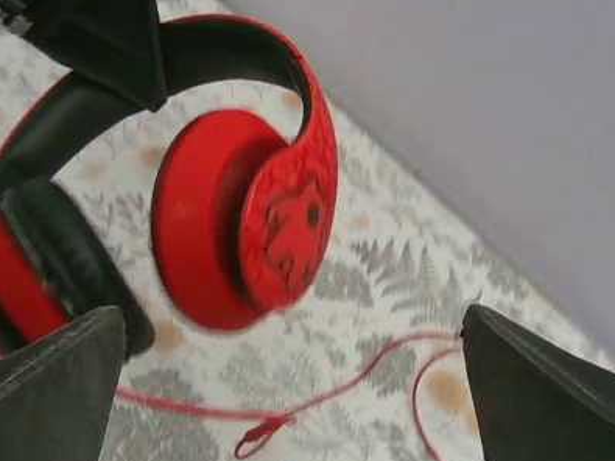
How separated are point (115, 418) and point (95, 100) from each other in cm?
24.3

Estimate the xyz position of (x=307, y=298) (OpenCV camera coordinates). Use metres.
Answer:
(0.000, 0.062, 0.563)

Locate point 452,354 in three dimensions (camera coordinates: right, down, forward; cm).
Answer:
(13.4, 11.5, 56.7)

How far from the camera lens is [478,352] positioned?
138 millimetres

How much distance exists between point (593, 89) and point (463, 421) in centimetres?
32.0

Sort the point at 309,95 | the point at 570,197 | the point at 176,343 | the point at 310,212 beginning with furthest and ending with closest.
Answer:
the point at 570,197
the point at 176,343
the point at 309,95
the point at 310,212

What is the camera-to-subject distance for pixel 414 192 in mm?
698

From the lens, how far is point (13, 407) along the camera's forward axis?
0.09m

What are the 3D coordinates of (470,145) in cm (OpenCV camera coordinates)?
(17.9, -9.3, 67.6)

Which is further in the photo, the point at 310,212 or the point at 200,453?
the point at 200,453

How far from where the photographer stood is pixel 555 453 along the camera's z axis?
9.7 centimetres

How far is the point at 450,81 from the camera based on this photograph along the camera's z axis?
2.186 feet

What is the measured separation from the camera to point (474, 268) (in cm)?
64.7

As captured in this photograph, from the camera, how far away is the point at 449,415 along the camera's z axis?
20.67 inches

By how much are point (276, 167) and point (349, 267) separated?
0.40 m

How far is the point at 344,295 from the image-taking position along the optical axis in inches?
22.71

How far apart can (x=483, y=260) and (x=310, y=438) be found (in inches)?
11.44

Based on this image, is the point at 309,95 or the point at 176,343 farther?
the point at 176,343

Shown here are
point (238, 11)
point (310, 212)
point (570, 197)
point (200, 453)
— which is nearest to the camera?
point (310, 212)

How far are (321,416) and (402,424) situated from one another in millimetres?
70

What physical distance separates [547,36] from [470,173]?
0.559 ft

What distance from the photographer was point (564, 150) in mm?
601
